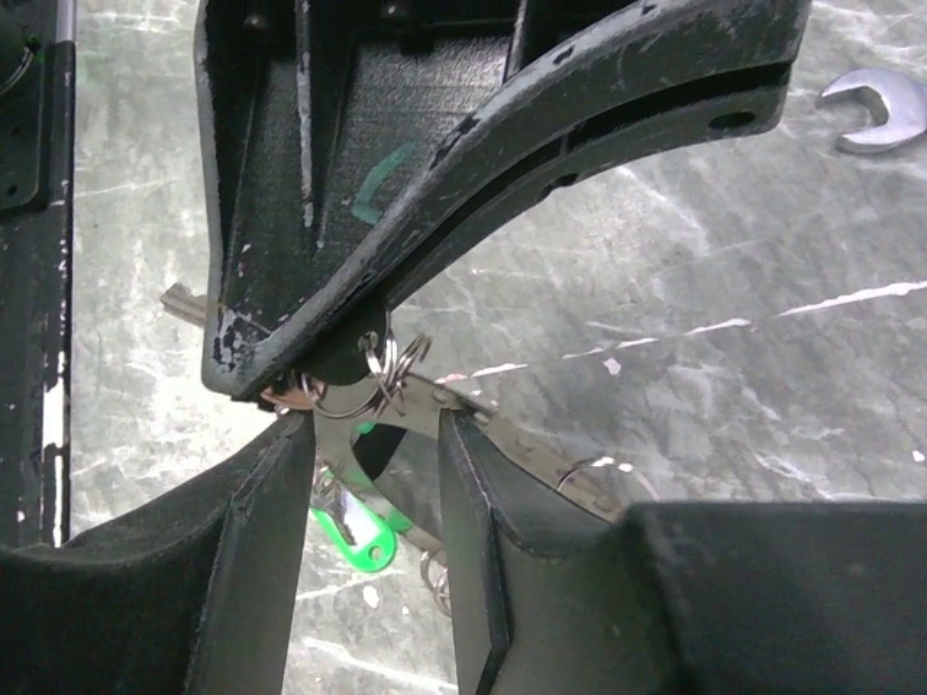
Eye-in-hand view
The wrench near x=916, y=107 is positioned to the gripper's right.
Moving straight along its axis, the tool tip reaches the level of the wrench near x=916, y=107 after 18.7 centimetres.
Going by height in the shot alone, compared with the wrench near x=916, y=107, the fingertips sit lower.
